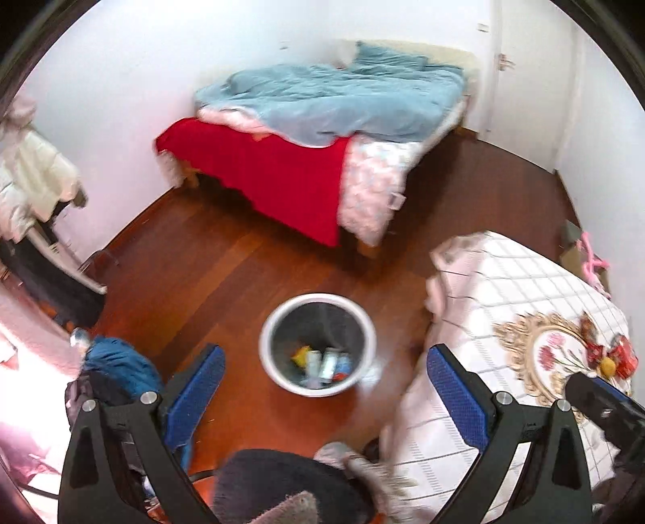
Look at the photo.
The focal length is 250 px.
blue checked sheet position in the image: no blue checked sheet in this image
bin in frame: true
